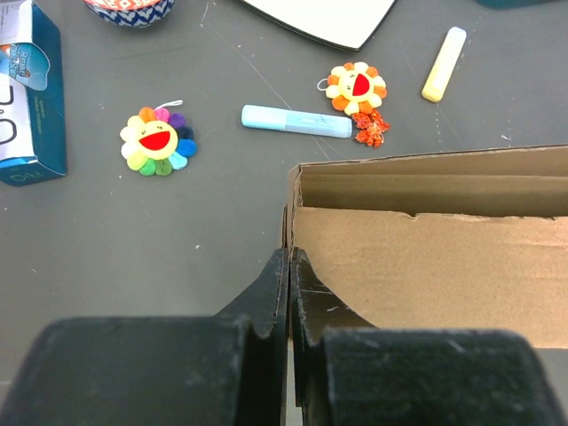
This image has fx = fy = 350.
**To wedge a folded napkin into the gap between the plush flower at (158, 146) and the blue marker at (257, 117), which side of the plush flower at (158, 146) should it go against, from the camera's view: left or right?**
right

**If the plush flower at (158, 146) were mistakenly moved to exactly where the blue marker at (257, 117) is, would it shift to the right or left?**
right

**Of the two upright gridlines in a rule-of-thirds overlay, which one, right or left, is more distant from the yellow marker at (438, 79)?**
left

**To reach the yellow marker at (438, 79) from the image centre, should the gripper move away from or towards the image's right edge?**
towards

